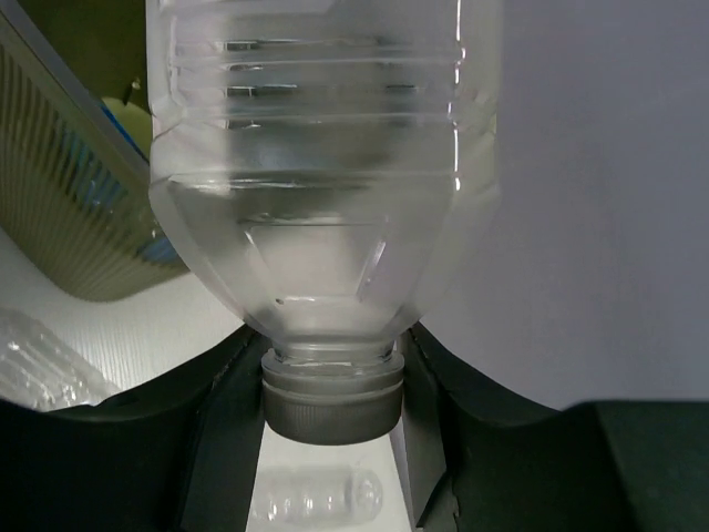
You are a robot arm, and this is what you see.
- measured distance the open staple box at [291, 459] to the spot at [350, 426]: open staple box not found
